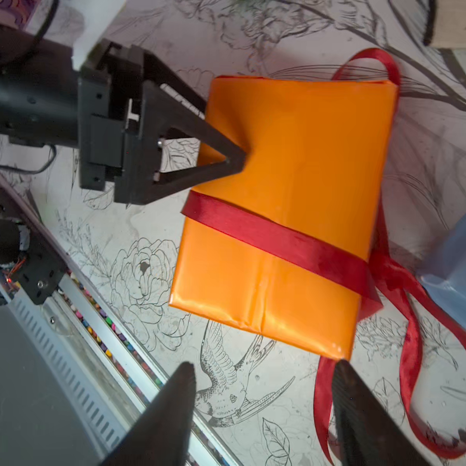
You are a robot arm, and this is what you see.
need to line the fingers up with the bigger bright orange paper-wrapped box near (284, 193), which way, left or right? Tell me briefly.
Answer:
Hmm, right.
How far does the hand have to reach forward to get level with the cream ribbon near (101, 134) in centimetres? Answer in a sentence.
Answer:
I don't see the cream ribbon anywhere in the frame.
